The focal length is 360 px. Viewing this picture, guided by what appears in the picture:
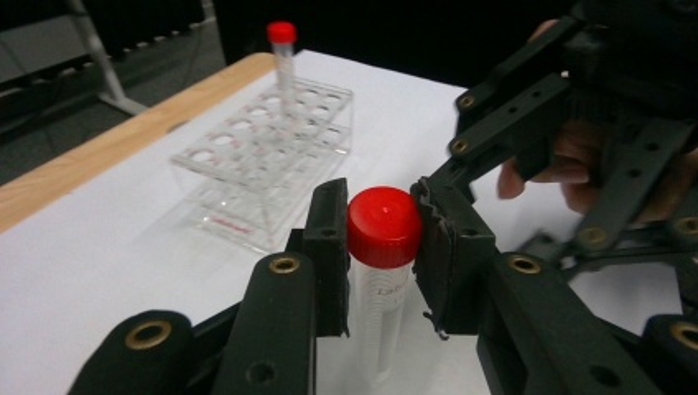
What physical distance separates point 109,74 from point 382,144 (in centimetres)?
159.6

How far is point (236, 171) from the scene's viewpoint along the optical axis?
0.252 m

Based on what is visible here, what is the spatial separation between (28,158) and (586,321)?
178.7cm

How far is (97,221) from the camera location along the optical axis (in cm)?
31.0

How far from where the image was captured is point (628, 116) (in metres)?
0.125

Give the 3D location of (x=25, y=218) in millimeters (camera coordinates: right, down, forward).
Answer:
(-306, 19, 336)

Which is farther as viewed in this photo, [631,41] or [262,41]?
[262,41]

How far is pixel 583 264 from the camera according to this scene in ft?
0.361

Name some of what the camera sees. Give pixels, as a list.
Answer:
- clear test tube [379, 288]

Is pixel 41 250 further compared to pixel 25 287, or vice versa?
pixel 41 250

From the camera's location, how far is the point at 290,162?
0.267m

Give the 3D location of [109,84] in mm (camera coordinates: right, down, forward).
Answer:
(-1031, -488, 1526)

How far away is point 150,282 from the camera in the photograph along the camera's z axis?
26.8cm

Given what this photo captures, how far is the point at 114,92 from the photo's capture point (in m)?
1.553

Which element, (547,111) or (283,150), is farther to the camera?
(283,150)

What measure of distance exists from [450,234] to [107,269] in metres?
0.290

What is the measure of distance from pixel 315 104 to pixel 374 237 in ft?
0.836

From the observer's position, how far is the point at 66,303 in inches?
9.94
